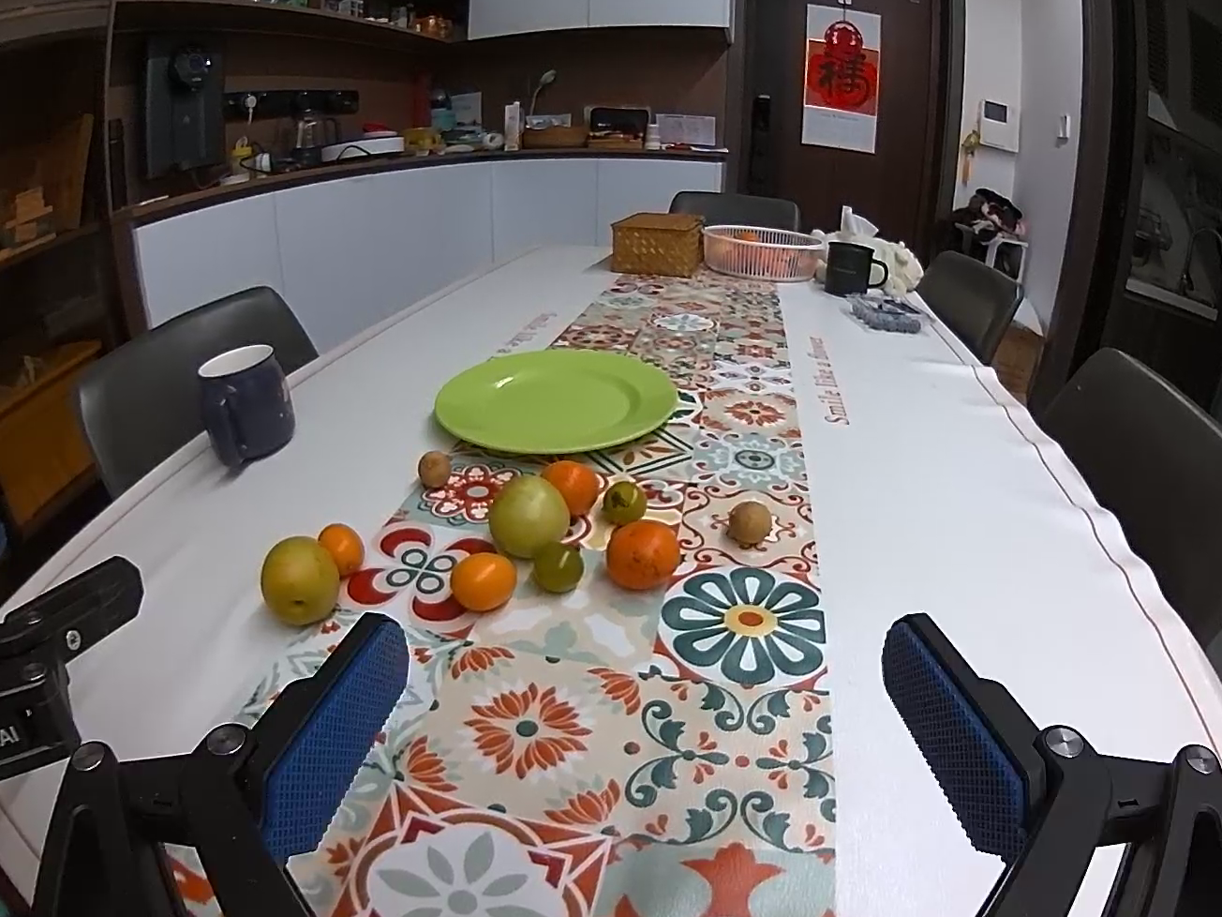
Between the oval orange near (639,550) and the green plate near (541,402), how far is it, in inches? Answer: About 10.4 in.
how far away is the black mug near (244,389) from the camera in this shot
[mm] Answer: 406 mm.
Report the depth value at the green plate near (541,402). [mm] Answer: The depth is 539 mm.
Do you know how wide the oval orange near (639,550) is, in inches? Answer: Probably around 1.6 in.
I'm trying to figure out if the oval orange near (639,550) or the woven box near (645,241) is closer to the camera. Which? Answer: The closer one is the oval orange.
